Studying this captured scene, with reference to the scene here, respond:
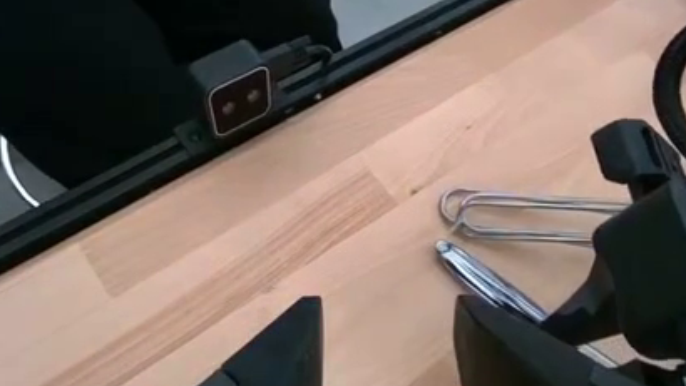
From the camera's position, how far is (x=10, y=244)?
12.53 inches

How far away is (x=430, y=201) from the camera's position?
36.7cm

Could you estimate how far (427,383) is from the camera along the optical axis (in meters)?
0.31

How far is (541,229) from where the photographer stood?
0.36 meters

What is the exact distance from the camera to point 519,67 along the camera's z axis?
43.3 cm

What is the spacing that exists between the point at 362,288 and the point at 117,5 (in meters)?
0.44

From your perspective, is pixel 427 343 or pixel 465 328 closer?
pixel 465 328

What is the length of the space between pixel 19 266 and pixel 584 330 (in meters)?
0.31

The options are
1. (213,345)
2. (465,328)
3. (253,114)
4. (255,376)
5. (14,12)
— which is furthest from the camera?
(14,12)

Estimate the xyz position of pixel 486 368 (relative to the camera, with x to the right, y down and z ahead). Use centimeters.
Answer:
(2.4, 2.9, 8.8)

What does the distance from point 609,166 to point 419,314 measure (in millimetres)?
143

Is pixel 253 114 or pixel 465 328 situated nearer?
pixel 465 328

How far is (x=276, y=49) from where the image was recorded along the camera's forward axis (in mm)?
358

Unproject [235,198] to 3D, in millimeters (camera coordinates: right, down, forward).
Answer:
(-69, 4, 352)

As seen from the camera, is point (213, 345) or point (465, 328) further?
point (213, 345)

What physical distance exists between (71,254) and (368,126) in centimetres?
21.1

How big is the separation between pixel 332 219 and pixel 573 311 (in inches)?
6.34

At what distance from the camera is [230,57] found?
0.33 m

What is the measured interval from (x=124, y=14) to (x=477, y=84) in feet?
1.27

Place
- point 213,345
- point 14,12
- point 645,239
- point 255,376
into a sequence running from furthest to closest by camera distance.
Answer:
point 14,12
point 213,345
point 645,239
point 255,376

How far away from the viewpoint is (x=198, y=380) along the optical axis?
29.7 cm

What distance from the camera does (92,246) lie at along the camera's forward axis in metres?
0.33

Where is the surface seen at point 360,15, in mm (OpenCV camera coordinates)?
(53, -524, 1661)
